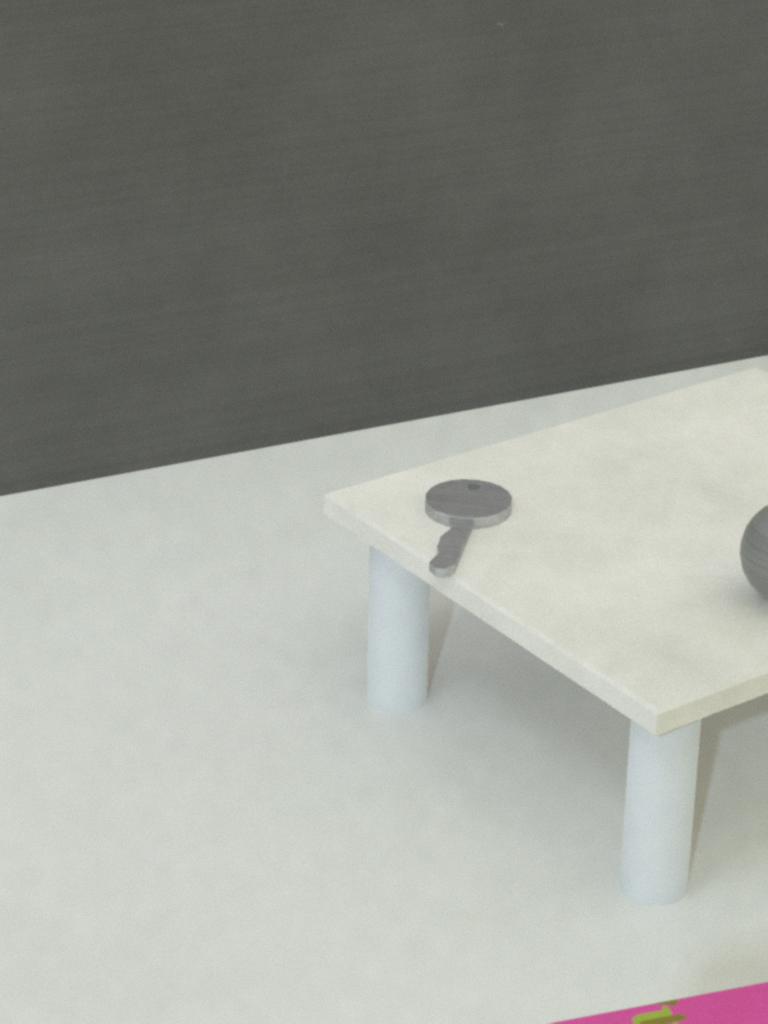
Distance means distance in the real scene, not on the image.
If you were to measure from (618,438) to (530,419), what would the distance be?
177 mm

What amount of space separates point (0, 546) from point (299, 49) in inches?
7.76

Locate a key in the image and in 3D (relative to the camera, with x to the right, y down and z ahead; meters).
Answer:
(463, 516), at (0.023, 0.001, 0.739)

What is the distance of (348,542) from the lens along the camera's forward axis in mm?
880

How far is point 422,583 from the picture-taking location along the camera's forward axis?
2.505 feet

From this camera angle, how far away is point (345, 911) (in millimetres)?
689

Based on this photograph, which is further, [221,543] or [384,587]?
[221,543]

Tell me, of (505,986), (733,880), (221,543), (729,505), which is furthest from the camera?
(221,543)

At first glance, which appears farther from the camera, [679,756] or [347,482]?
[347,482]

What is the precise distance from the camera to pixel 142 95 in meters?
0.87

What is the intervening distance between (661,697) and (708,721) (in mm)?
125

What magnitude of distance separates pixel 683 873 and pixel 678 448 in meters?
0.15

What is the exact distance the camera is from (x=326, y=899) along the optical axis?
694mm

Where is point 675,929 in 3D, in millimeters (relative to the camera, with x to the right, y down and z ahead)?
(77, 110, 685)

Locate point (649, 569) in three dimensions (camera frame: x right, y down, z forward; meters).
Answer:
(0.074, 0.016, 0.720)

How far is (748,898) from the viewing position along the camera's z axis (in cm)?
69.8

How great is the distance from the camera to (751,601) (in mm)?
704

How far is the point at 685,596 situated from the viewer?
0.71 m
